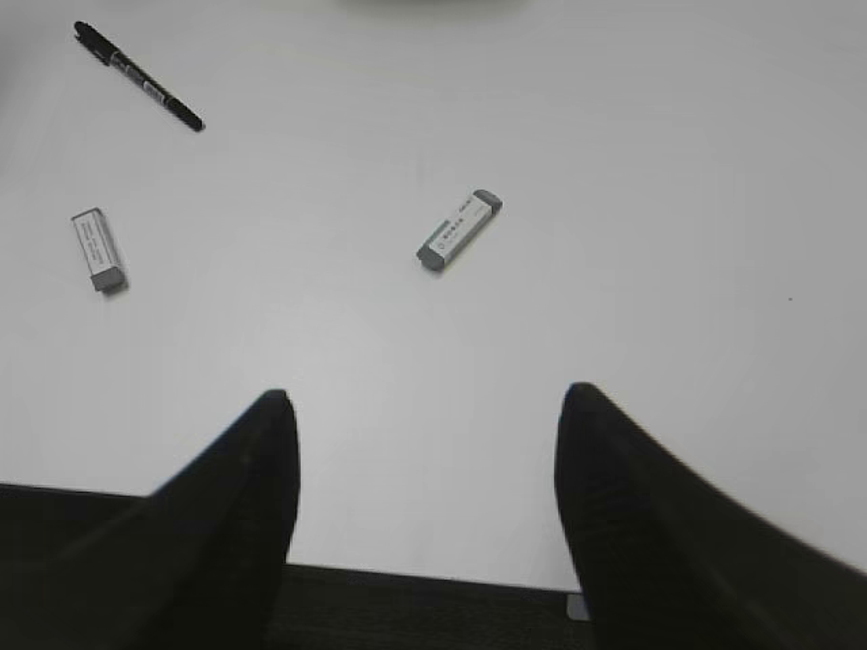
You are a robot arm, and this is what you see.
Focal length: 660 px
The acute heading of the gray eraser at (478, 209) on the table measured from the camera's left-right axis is 50°.
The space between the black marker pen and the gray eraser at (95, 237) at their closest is 80 mm.
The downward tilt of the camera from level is 66°.
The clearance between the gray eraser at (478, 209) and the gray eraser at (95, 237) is 168 mm.
